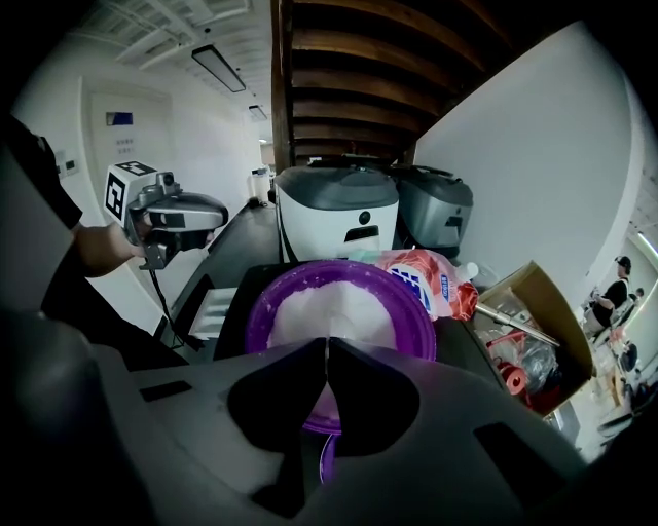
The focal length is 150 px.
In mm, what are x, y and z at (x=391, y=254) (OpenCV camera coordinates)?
(120, -15, 276)

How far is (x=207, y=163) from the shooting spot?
1.800 meters

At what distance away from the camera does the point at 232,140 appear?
2.439 meters

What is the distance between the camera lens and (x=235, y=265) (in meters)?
1.769

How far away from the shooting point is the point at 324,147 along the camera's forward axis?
1.457 metres

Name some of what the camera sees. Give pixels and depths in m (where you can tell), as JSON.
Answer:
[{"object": "white compartmented tray", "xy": [211, 307], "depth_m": 0.375}, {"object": "scoop", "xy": [326, 461]}]

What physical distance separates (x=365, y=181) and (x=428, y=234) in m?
0.610

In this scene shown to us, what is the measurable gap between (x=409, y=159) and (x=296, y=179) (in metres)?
1.676

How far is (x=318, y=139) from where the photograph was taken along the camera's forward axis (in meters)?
1.283

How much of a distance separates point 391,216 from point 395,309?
0.559 metres

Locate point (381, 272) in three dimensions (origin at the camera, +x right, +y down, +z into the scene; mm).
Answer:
(67, 13, 183)

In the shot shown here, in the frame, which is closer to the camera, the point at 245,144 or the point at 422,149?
the point at 422,149

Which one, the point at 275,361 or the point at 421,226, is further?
the point at 421,226

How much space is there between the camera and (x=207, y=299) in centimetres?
38.9

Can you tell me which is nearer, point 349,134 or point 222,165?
point 349,134

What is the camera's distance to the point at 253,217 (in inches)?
124.24

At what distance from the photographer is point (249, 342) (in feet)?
0.421

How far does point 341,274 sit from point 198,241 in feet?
0.751
